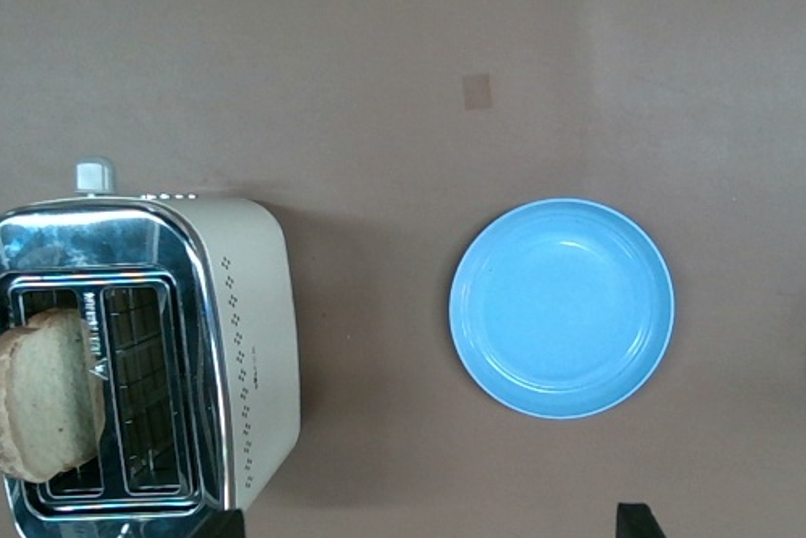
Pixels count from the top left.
**For the toaster @ <176, 277> to come early in a sideways sweep across the picture, which side should the sweep start on, right or left?**
Left

**If the camera rolled a half turn around its lens axis, which side of the image would the blue plate @ <561, 301> be on, left or right?**
Left

